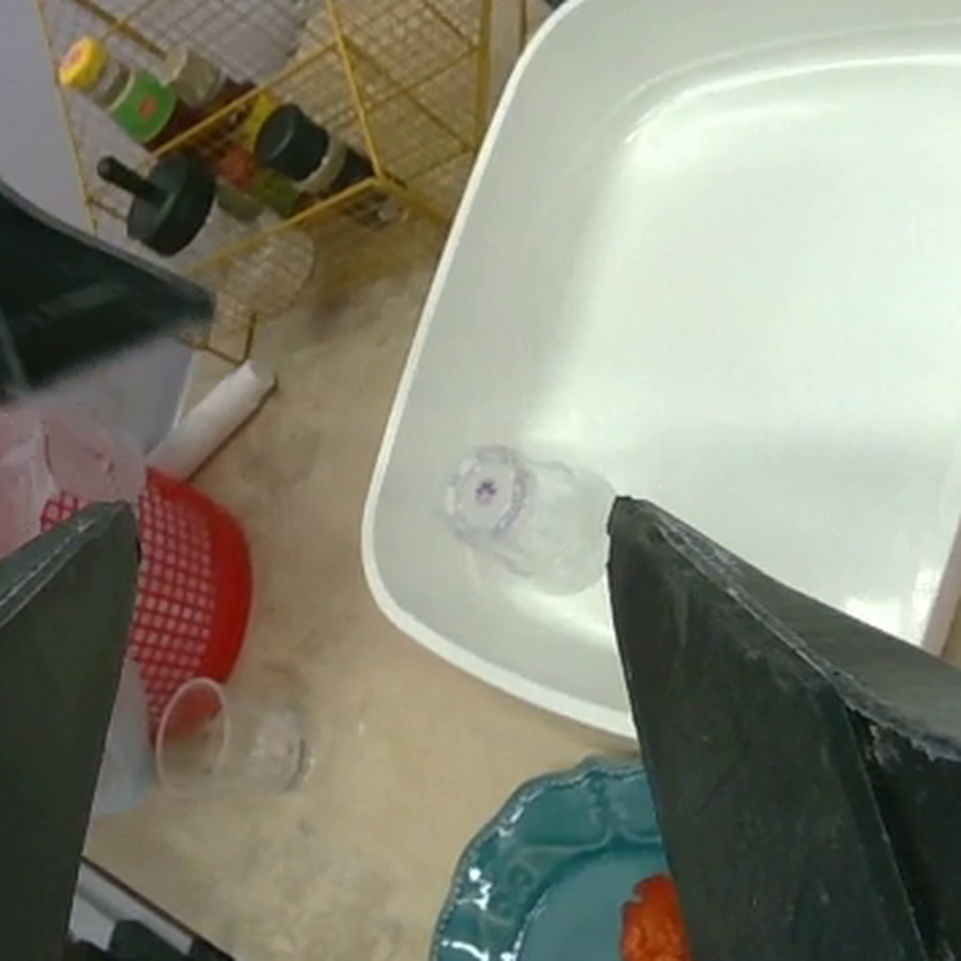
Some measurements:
Question: Does the end effector have to travel left to line up with the white tub at (740, 279)? Write 1 for yes and 0 for no.
Answer: 0

Question: How far forward of the tool tip is the white tub at (740, 279), along the tool axis? Answer in m. Answer in a sentence.
Answer: The forward distance from the fingertips along the gripper's axis to the white tub at (740, 279) is 0.294m.

Question: What's the forward offset of the plate at (530, 919) from the fingertips along the tool axis? Answer in m. Answer in a sentence.
Answer: Measured along the approach axis, the fingertips are short of the plate at (530, 919) by 0.040m.

Question: In which lateral direction, left or right, does the chicken at (657, 948) sit relative to the gripper? Answer in a sentence.
Answer: In the photo, the chicken at (657, 948) is found to the right of the gripper.

Question: On which side, left or right, of the fingers is the plate at (530, 919)? Answer in a sentence.
Answer: Aligning the TCP with the plate at (530, 919) requires a shift to the right.

